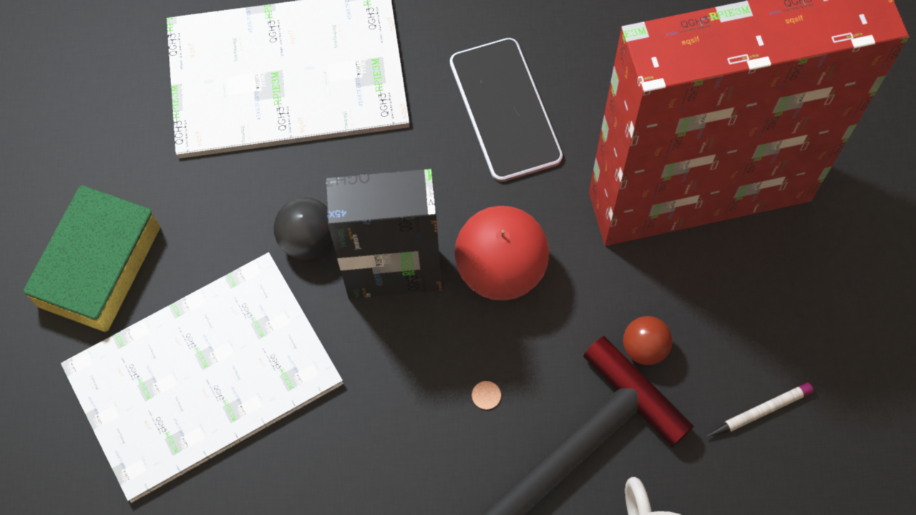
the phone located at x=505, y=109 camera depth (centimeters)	120
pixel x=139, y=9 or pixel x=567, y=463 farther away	pixel x=139, y=9
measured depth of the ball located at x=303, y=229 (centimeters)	111
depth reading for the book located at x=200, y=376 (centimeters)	110
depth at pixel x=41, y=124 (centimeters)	121
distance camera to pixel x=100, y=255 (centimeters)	112
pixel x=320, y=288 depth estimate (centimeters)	114
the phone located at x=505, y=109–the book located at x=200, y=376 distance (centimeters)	38
